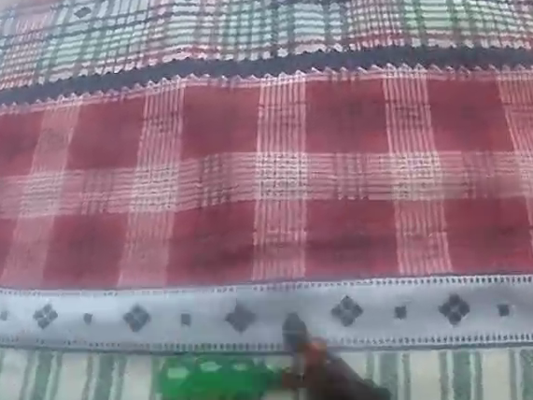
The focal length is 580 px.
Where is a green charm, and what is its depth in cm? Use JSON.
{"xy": [188, 380], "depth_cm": 17.0}
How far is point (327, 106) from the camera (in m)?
0.20
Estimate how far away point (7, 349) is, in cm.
18.4
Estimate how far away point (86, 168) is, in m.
0.21
